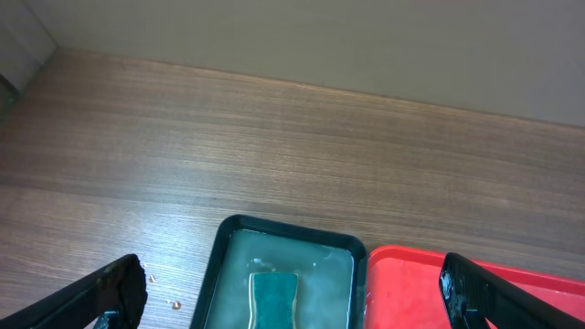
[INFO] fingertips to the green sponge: 10.9 inches
